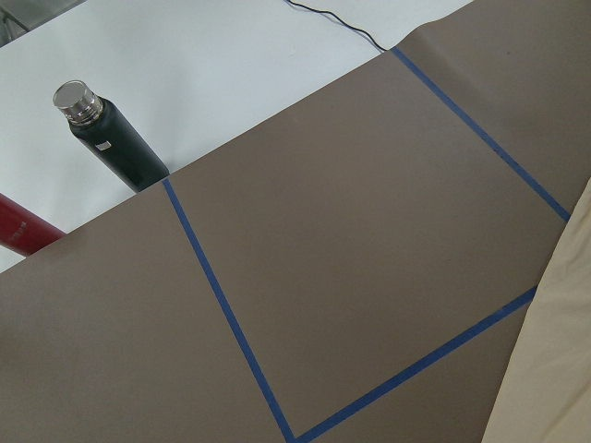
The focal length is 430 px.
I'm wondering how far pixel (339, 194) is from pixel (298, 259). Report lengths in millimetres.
Approximately 105 millimetres.

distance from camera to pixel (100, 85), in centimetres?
Around 90.0 centimetres.

